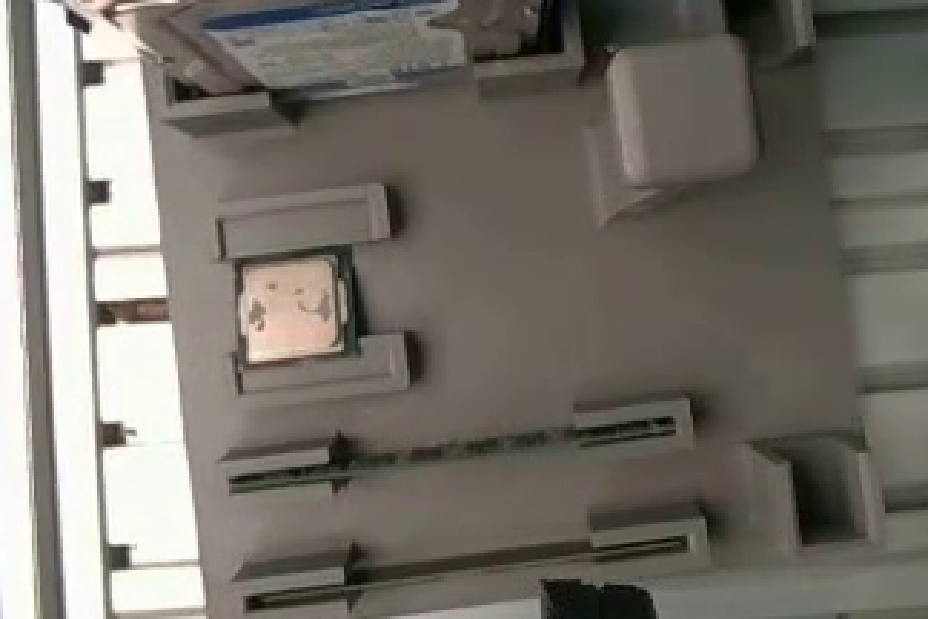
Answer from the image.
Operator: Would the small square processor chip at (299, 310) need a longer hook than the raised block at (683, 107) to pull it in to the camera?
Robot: Yes
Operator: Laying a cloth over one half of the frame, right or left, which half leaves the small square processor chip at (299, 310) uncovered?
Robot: Right
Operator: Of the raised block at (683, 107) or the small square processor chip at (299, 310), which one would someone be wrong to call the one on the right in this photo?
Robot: The small square processor chip
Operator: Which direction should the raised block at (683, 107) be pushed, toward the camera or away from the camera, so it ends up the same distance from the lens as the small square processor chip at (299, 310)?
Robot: Away from the camera
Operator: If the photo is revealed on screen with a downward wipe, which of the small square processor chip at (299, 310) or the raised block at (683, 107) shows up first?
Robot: The raised block
